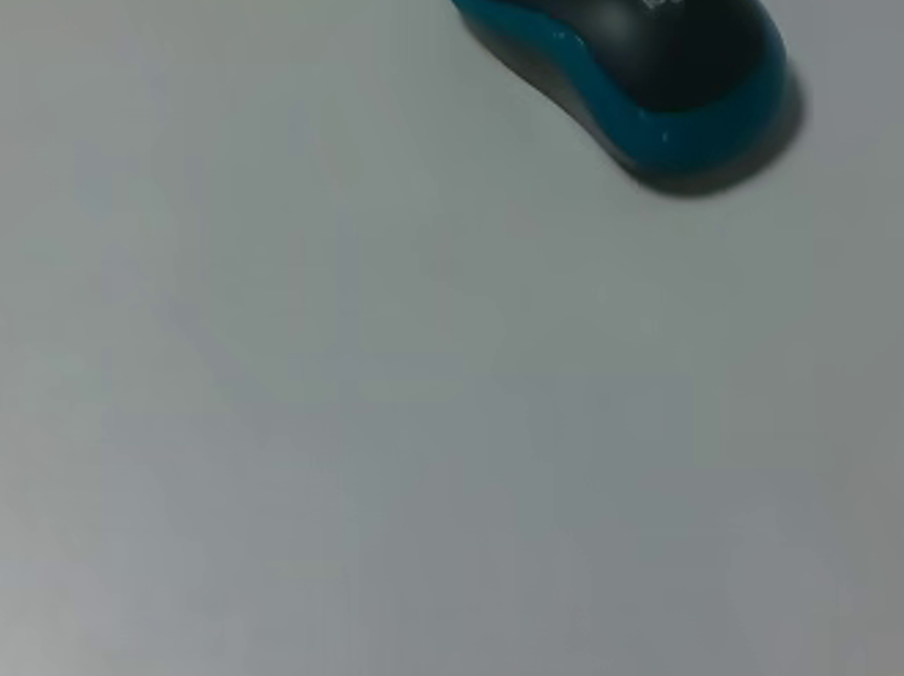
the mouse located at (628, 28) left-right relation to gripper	right
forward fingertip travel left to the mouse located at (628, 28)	10.7 inches
